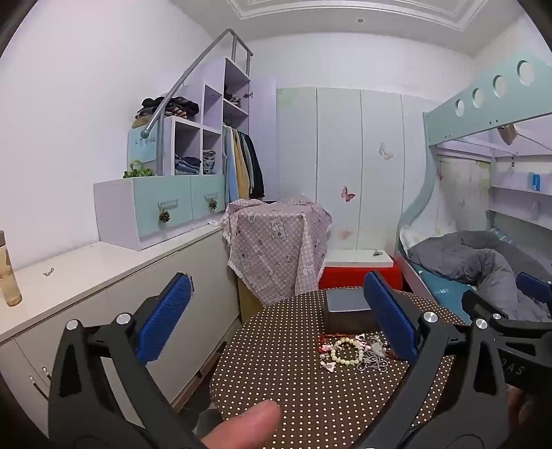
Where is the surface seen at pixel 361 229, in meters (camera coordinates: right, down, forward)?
(0.749, 0.136, 1.781)

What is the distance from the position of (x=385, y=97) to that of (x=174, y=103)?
1695 mm

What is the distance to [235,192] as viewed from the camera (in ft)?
4.537

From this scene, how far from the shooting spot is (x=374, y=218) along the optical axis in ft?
5.705

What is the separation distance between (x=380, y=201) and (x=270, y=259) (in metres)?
1.124

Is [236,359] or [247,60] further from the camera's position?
[247,60]

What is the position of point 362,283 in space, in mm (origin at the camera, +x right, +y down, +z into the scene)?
(659, 536, 1499)

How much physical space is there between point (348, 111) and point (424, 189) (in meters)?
0.971

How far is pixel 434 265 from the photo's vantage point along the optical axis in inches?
44.22

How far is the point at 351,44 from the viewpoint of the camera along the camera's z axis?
1.489 metres

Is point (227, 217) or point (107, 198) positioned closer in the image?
point (107, 198)

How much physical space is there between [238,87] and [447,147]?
200.7 cm

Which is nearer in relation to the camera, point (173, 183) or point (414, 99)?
point (173, 183)

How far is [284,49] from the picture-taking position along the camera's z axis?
5.392ft

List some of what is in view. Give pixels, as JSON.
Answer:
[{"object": "bottle", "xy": [9, 276]}]

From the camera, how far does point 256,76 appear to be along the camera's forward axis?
1749 mm

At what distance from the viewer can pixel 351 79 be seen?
1570 millimetres

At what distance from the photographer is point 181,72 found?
1254mm
